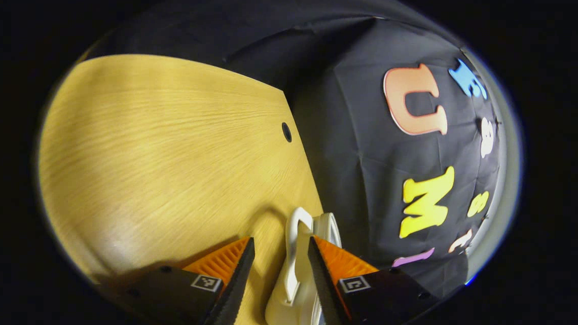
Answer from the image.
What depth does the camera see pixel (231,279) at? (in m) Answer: Roughly 0.064 meters from the viewpoint.
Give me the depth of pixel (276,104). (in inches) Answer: Somewhere near 14.7 inches.
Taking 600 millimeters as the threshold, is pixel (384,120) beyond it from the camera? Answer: No
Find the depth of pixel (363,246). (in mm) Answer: I'd say 591 millimeters.
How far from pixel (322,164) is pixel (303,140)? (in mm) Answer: Just about 105 millimeters.
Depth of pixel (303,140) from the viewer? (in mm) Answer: About 499 millimeters from the camera.
